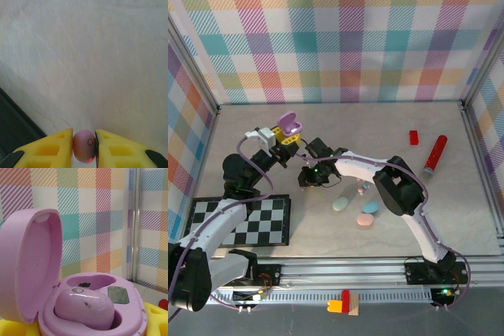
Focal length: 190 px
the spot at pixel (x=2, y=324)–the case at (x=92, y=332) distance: 3 centimeters
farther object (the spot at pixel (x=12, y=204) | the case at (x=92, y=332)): the spot at pixel (x=12, y=204)
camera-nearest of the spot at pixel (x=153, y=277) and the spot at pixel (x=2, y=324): the spot at pixel (x=2, y=324)
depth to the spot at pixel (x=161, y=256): 86 centimeters
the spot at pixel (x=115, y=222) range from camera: 83 centimeters
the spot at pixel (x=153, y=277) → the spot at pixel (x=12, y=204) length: 71 centimeters
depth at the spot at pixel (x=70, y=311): 6 centimeters
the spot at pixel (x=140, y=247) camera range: 93 centimeters
